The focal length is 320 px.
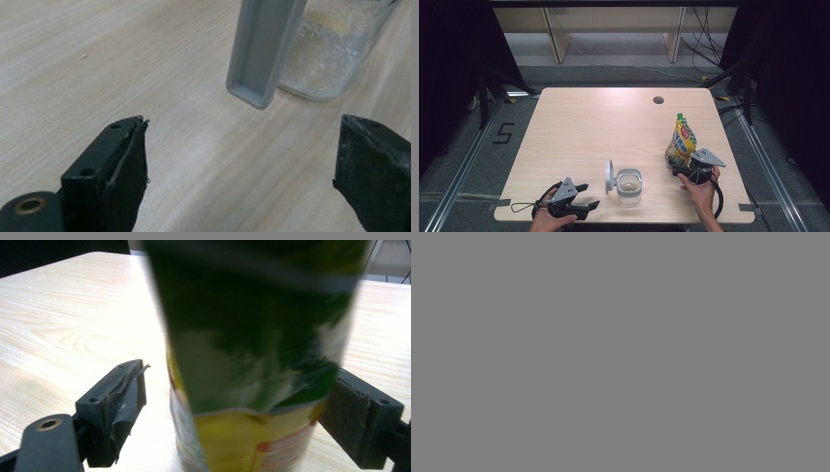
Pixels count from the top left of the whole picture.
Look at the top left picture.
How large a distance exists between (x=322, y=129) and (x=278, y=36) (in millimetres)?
69

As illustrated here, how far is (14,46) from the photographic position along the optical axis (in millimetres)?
191

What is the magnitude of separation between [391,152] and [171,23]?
17.1cm

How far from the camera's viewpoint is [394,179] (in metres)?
0.07

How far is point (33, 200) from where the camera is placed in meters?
0.07

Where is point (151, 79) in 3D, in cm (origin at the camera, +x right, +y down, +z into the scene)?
(-3.0, -2.1, 18.2)

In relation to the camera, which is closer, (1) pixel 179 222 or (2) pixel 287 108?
(1) pixel 179 222

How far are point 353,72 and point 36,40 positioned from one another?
183 millimetres

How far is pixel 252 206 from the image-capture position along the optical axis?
140 mm

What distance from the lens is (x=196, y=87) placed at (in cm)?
18.0

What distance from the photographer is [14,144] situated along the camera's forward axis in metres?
0.15

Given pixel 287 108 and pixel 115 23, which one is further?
pixel 115 23

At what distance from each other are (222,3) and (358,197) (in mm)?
181

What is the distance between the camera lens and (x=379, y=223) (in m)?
0.08

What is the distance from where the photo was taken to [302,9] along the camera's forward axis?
0.11m

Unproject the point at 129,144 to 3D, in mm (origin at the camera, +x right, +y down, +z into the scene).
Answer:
(-19, 7, 83)

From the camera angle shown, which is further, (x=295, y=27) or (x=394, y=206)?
(x=295, y=27)
